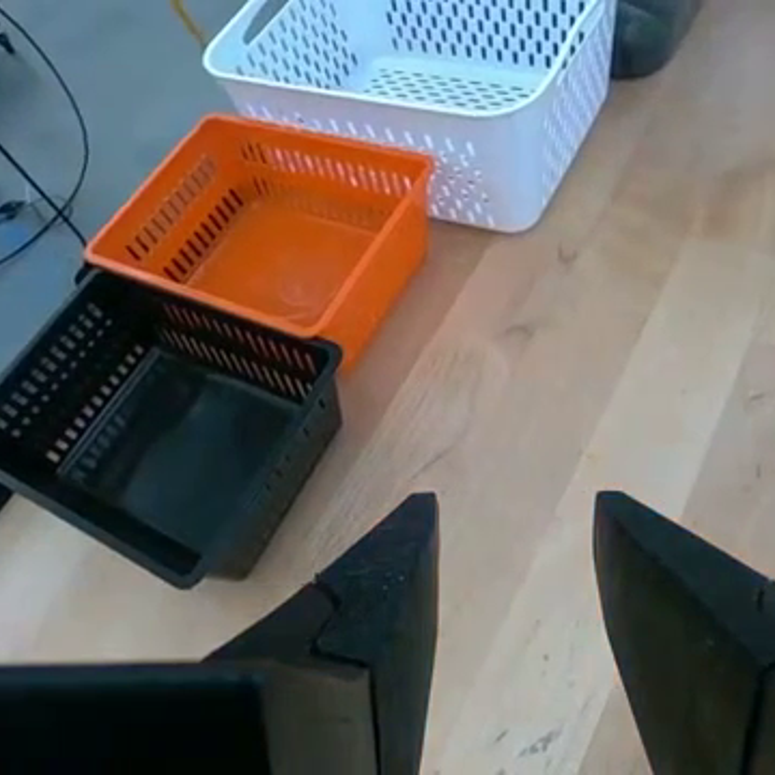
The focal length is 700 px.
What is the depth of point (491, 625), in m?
0.272
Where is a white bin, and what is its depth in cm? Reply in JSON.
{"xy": [457, 78], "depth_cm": 44.7}
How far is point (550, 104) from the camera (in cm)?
31.6
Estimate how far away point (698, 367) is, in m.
0.312
